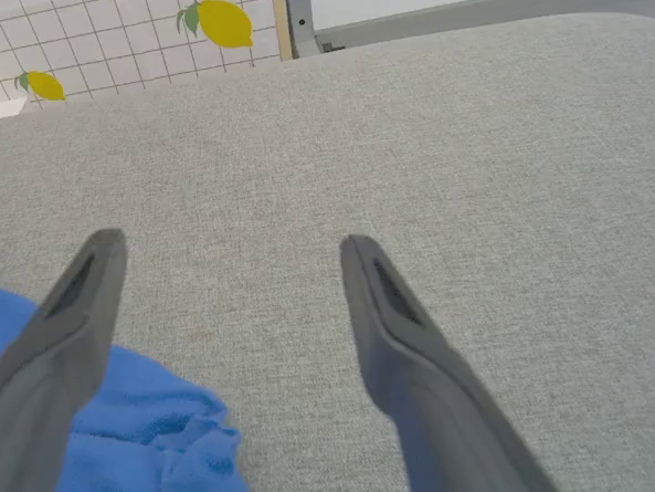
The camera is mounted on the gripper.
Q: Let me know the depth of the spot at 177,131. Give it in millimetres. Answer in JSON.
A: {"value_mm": 351}
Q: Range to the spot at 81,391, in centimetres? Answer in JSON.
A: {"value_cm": 7.9}
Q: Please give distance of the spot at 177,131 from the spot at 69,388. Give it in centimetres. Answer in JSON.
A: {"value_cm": 29.8}
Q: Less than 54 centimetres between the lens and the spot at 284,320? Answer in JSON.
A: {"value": true}
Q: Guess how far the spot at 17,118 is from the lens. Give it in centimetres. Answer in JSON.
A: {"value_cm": 39.9}
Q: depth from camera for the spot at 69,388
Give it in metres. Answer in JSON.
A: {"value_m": 0.076}
